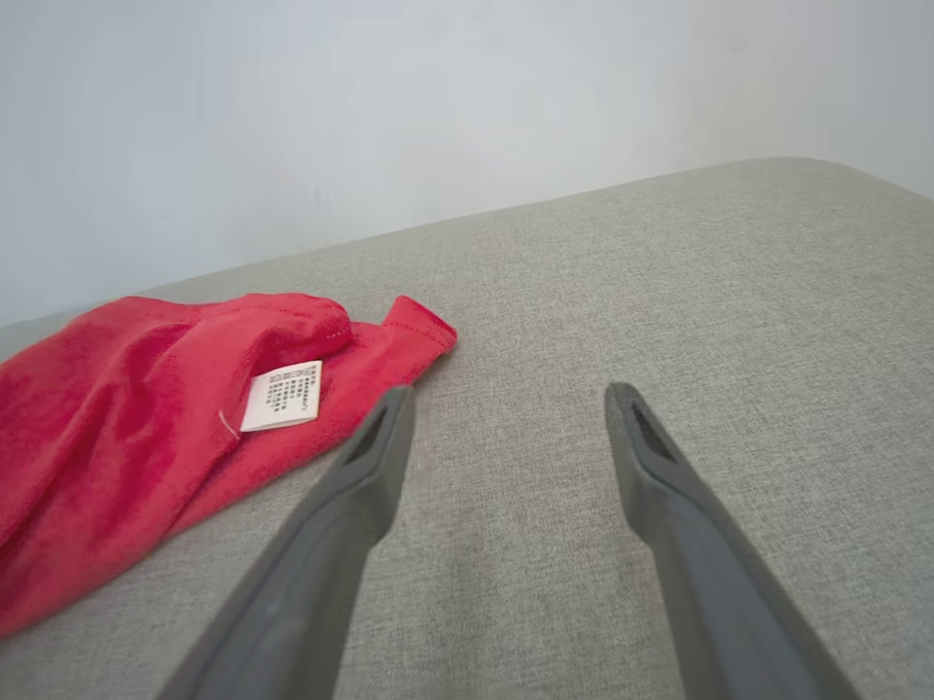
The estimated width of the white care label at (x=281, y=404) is 3.0 cm.
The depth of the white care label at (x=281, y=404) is 19.0 cm.
